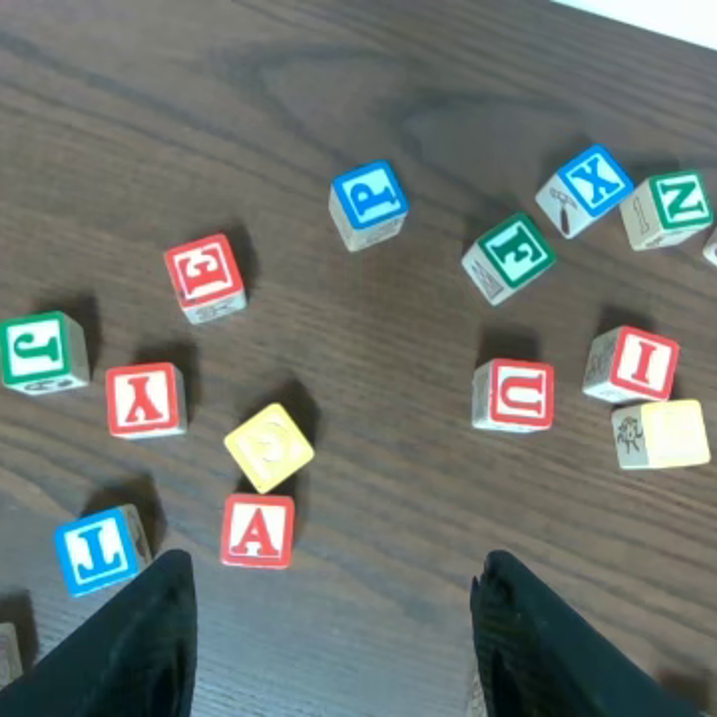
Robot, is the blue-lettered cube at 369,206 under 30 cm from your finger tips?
Yes
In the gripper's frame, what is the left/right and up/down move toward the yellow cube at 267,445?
Left 2.8 cm, down 8.8 cm
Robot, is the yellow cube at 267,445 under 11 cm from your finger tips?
No
